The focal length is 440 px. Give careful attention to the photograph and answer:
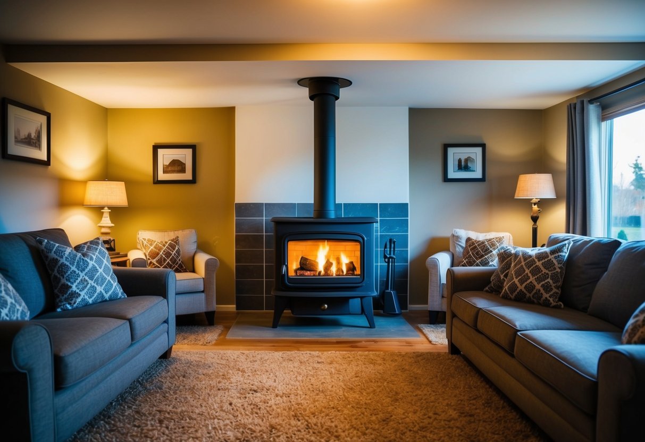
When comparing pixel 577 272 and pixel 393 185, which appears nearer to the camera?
pixel 577 272

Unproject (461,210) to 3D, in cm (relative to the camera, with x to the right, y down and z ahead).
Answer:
(148, -11, 474)

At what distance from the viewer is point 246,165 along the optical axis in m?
4.57

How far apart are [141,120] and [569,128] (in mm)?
4220

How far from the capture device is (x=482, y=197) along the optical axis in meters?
4.75

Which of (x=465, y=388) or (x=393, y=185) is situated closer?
(x=465, y=388)

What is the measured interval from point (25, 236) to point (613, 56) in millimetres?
4093

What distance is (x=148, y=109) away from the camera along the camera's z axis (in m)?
4.72

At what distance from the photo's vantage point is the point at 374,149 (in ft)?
15.1

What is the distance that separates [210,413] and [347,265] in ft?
6.69

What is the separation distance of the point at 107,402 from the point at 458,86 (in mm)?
3516

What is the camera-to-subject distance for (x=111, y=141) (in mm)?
4723

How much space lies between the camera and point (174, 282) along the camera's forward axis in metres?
3.10

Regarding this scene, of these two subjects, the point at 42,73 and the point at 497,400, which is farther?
the point at 42,73

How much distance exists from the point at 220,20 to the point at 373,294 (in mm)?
2446

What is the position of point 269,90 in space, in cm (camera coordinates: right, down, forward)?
(-47, -118, 400)

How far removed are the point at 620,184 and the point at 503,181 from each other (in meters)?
1.20

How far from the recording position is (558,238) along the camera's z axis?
3041mm

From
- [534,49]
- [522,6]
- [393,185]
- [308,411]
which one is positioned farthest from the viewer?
[393,185]

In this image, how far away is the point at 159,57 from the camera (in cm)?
325

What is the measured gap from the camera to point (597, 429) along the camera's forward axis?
1.50 meters

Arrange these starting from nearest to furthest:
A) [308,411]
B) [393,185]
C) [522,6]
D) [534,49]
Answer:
[308,411] < [522,6] < [534,49] < [393,185]

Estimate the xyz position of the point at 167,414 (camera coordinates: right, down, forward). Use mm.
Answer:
(-774, 967, 2225)
